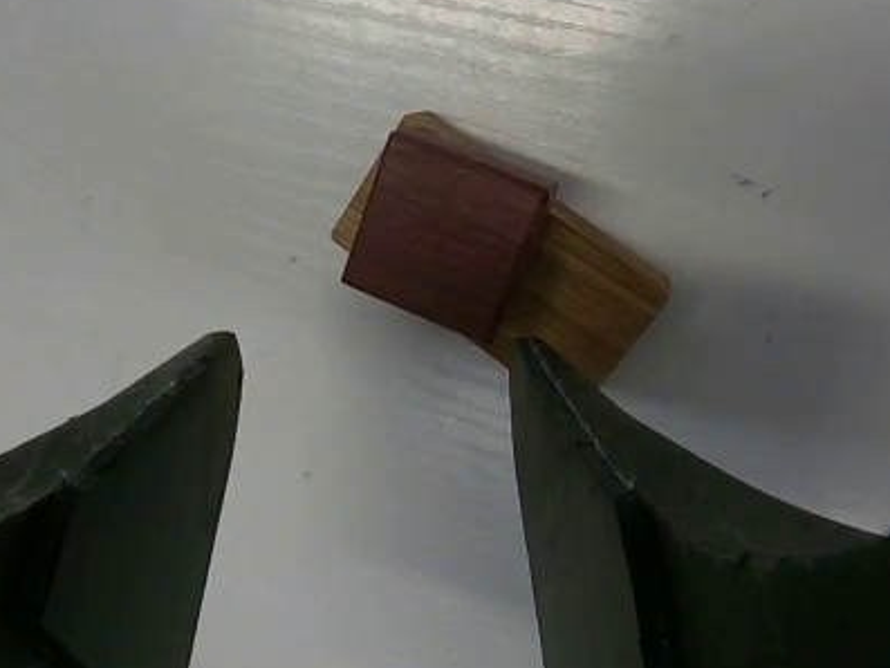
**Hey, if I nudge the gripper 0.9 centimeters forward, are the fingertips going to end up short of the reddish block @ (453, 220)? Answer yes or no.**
Yes

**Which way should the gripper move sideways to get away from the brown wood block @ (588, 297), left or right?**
Left

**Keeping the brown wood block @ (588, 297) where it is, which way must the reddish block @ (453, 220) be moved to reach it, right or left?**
Right

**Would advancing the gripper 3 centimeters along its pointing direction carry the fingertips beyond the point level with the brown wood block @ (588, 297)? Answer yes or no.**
Yes

